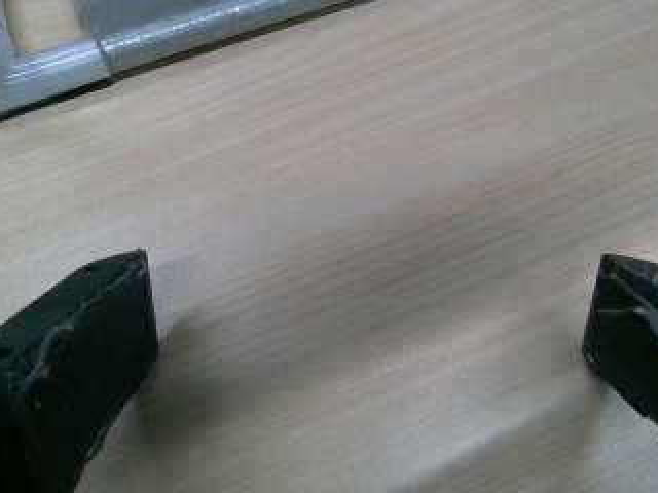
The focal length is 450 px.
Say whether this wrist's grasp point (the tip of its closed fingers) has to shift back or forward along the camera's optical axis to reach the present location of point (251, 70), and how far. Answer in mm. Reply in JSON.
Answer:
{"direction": "forward", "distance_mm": 21}

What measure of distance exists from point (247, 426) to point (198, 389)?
0.01m

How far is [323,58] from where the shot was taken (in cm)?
13.6

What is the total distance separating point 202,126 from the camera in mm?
125

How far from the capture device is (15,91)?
0.12m

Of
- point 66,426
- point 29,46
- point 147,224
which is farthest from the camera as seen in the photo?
point 29,46

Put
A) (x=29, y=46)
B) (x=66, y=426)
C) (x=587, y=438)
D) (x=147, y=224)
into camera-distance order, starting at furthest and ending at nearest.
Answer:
(x=29, y=46), (x=147, y=224), (x=587, y=438), (x=66, y=426)

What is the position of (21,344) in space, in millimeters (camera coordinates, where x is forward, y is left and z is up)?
(57, 40, -13)

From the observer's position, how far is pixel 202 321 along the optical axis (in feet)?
0.33

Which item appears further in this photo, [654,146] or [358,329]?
[654,146]

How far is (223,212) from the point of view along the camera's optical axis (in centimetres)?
11.3

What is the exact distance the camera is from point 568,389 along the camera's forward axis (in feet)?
0.31

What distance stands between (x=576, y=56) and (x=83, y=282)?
0.15 metres

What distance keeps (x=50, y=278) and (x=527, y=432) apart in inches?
4.41

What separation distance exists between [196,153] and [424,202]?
63mm

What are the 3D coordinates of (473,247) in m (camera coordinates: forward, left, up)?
(0.109, -0.035, 0.000)

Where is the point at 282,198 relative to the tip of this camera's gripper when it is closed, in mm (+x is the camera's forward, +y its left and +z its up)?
(2, 22, 19)

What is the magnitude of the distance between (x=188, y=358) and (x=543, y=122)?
0.11 meters

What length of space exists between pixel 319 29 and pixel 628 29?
99 millimetres

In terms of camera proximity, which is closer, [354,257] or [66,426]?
[66,426]

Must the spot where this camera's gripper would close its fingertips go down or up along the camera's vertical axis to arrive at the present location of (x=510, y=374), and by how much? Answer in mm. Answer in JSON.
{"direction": "down", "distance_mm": 21}

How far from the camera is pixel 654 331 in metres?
0.07

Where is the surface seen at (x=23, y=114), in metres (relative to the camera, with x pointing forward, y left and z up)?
(0.126, 0.088, 0.038)

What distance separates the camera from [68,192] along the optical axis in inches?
4.54

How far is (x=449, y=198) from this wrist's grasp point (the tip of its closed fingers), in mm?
28

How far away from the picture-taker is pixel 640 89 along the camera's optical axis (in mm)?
131
